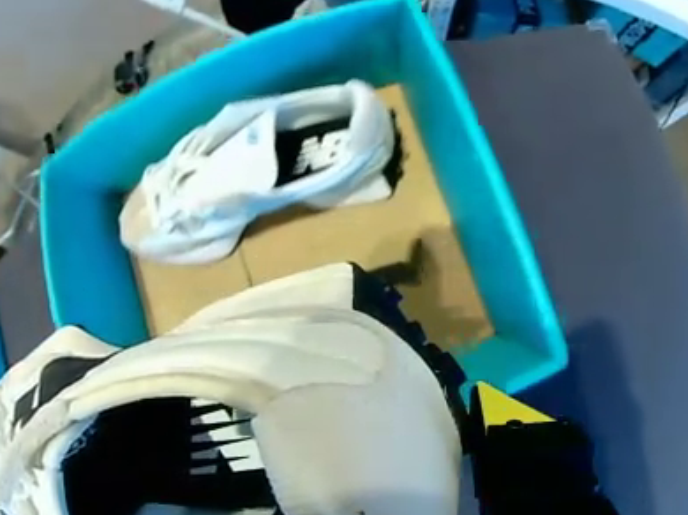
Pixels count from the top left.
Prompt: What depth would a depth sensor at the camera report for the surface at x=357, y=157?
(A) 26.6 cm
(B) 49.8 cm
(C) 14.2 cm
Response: A

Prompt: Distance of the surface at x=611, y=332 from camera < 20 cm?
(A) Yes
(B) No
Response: B

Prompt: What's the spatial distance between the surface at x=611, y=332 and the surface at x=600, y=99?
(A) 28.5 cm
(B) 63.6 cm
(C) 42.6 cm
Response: A

